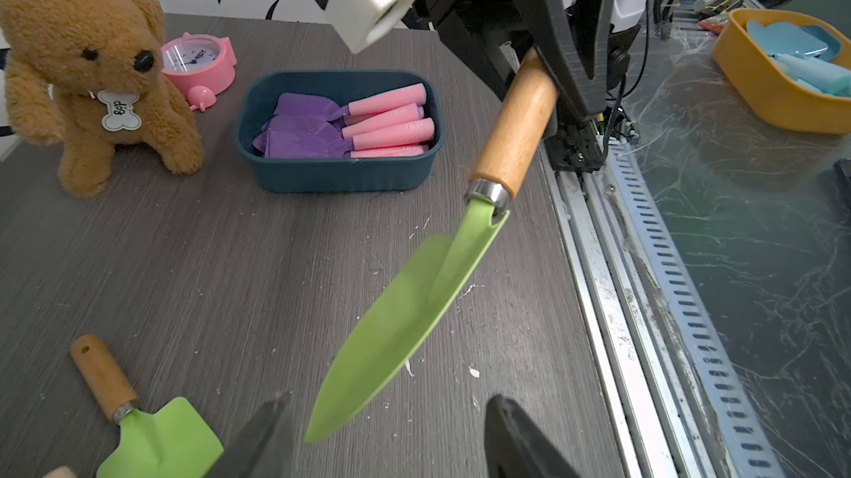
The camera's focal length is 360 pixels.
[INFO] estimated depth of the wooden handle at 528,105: 15.5 cm
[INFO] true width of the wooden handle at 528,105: 2.0 cm
